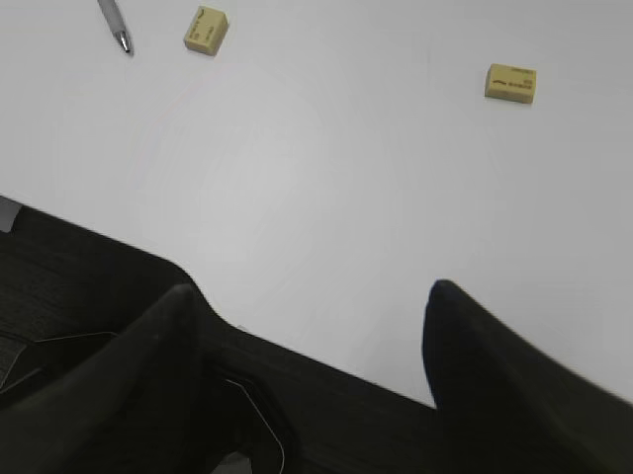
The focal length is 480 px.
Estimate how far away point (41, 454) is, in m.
0.058
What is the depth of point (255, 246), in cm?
32.2
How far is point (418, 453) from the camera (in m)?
0.932
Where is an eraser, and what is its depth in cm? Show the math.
Pixel: (210, 25)
Endpoints: (191, 23), (223, 38)
Size in the image = sqrt((223 - 191)**2 + (38 - 23)**2) = 35 px
Physical size ~ 2.5 cm
Distance from the camera = focal length * physical size / size in the image = 480 * 2.5 / 35 = 34.3 cm
